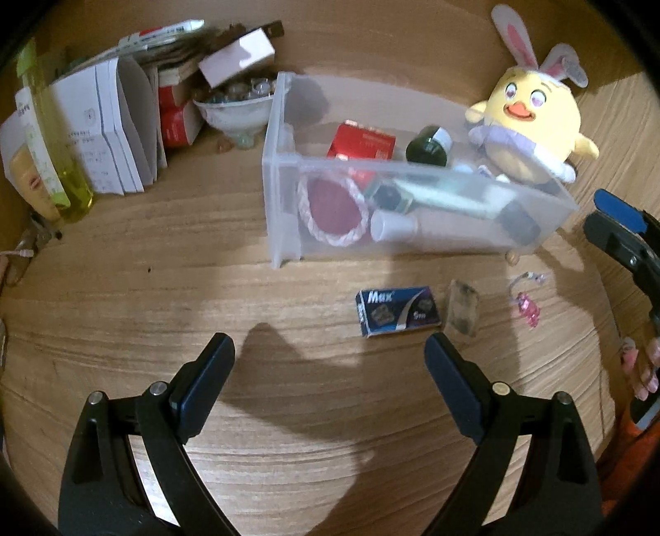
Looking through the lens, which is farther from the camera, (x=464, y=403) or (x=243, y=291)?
(x=243, y=291)

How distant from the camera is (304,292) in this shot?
151 millimetres

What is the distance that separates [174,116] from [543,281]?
39.4 centimetres

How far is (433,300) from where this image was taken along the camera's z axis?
150 millimetres

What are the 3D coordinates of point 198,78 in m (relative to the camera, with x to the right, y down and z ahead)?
(-0.140, -0.200, 0.186)

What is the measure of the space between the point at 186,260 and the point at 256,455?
0.13 metres

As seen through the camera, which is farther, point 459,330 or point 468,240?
point 468,240

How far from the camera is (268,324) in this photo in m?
0.14

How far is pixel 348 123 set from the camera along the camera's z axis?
22.3 cm

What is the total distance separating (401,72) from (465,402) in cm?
37.5

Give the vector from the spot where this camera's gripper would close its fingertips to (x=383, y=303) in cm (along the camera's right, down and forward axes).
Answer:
(3.2, -1.3, 1.4)

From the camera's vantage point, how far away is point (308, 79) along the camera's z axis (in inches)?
7.35

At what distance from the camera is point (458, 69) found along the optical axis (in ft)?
0.83

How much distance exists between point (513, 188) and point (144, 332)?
0.24 m

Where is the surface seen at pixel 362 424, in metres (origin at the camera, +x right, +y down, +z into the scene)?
(0.017, 0.081, 0.111)

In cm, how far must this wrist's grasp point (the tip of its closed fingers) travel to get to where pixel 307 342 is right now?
1.4

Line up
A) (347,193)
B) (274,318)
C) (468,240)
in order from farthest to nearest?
(468,240), (274,318), (347,193)

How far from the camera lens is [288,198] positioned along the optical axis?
0.11 m

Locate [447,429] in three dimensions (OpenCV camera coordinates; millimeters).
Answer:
(66, 92, 110)

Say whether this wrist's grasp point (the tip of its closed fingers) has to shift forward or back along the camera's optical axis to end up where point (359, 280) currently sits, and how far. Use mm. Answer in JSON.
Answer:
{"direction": "forward", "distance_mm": 30}

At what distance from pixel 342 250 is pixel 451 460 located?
0.15 meters

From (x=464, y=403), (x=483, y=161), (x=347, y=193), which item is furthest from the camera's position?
(x=483, y=161)

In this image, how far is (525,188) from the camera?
0.12 meters

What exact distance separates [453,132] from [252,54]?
0.788 feet

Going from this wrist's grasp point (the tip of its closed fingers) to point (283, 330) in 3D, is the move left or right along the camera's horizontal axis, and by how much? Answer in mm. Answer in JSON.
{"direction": "left", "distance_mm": 26}

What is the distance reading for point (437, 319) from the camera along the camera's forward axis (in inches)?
5.64

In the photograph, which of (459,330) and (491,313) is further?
(491,313)
